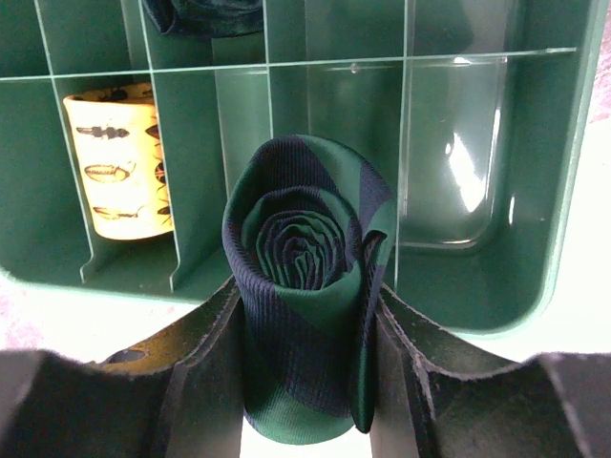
[request] Looking at this photo, what's the depth of the spot at (349, 327), in m? Just the number.
[reply] 0.110
[request] Guess how far the spot at (248, 403) is from the lens. (in m) Just the number.
[reply] 0.118
[request] distance from camera to the spot at (40, 140), in m? Just the number.
[reply] 0.273
